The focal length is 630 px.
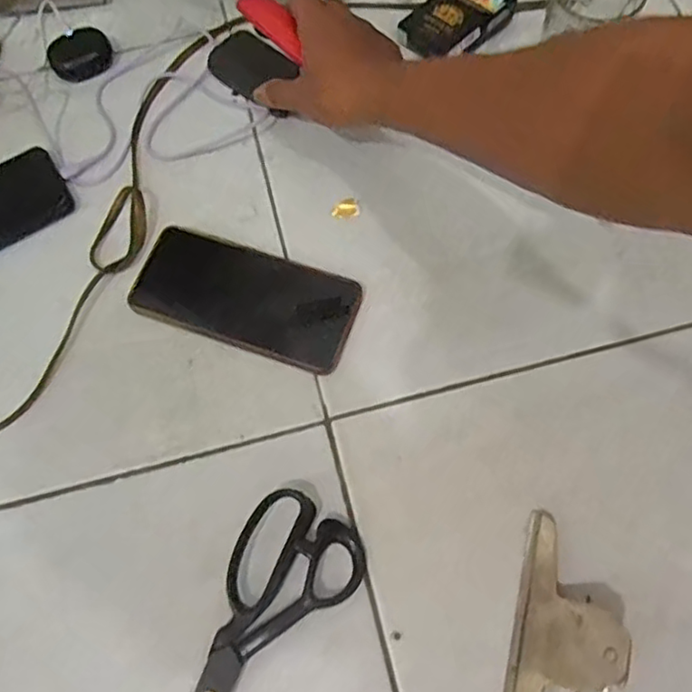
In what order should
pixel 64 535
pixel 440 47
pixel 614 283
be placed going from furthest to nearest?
pixel 440 47, pixel 614 283, pixel 64 535

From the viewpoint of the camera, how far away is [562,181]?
12.47 inches

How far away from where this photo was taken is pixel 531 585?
0.389m

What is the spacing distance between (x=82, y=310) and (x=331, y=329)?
0.195m

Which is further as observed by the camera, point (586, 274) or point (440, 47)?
point (440, 47)

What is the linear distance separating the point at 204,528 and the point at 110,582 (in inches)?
2.67

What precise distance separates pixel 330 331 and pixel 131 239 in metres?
0.175

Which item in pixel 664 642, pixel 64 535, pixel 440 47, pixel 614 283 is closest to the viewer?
pixel 664 642

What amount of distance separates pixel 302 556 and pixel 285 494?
0.041 metres

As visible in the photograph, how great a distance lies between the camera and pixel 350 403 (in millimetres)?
456

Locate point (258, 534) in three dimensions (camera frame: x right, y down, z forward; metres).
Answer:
(-0.057, 0.123, 0.413)

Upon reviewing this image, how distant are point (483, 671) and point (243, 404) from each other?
235 millimetres

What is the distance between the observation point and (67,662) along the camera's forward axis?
0.400m

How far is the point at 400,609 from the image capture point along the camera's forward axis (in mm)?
403

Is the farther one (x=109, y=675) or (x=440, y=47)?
(x=440, y=47)

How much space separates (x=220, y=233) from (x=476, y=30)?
0.278 metres

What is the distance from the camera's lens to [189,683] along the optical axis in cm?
39.7

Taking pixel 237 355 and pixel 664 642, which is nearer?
pixel 664 642

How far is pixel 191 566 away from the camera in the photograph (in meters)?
0.424

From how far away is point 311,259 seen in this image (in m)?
0.497

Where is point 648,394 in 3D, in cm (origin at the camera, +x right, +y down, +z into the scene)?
(21.3, 3.4, 44.4)

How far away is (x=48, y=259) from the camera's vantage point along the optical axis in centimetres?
50.3

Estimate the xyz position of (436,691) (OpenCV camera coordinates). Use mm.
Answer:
(55, 211, 386)
